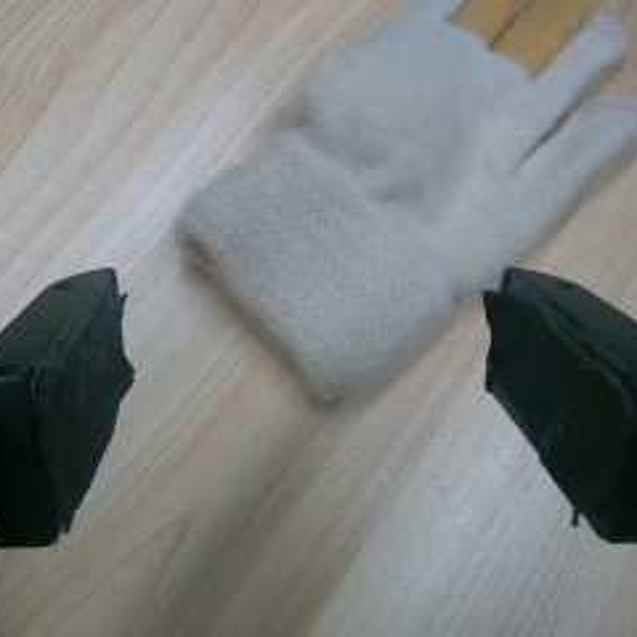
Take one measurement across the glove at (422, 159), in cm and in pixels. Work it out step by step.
Physical span ≈ 8.9 cm
Edge pixels: (327, 54), (514, 260)
Span in pixels = sqrt((514 - 327)^2 + (260 - 54)^2) = 278 px
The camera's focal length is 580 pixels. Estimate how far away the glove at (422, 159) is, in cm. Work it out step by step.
Depth = focal length * physical span / span in pixels = 580 * 8.9 / 278 = 18.6 cm
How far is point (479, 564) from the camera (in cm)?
15.7
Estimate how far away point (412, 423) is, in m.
0.170
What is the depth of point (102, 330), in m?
0.094
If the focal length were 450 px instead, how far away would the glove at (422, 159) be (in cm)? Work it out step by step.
Depth = focal length * physical span / span in pixels = 450 * 8.9 / 278 = 14.4 cm
